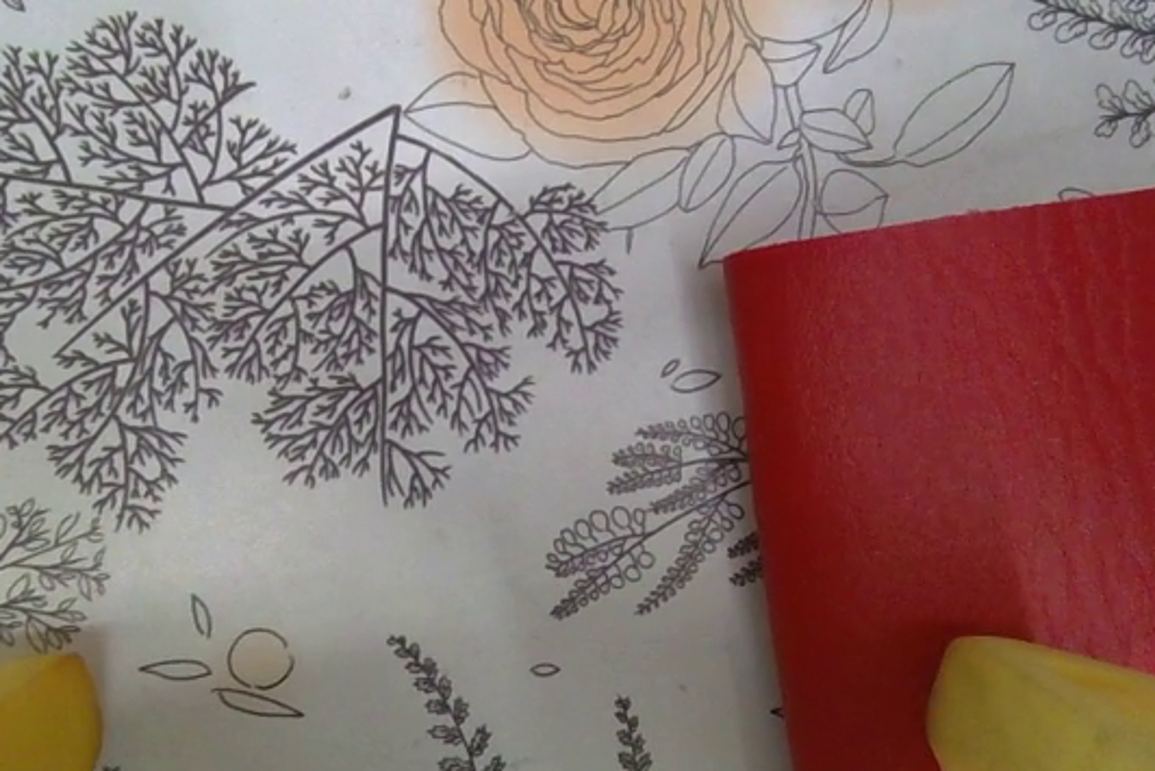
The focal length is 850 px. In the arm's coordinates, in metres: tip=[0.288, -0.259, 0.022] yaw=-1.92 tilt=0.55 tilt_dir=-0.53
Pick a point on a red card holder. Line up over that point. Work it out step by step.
Red card holder: pixel (967, 378)
Going straight down, the gripper lands at: (509, 671)
Gap right in the image ≈ 0.050 m
Gap up in the image ≈ 0.033 m
Image right, in the arm's axes = (cos(yaw), sin(yaw)) = (cos(-1.92), sin(-1.92)) = (-0.342, -0.940)
Image up, in the arm's axes = (-sin(yaw), cos(yaw)) = (0.940, -0.342)
Move = gap right × image right + gap up × image up = 0.050 × (-0.342, -0.940) + 0.033 × (0.940, -0.342) = (0.014, -0.058) m
New position = tip + move = (0.288, -0.259) + (0.014, -0.058) = (0.302, -0.317) m
Length of the move = √(0.014² + (-0.058)²) = 0.060 m
Lined up to begin with (within 0.02 m)? 0.060 ≥ 0.02, so no
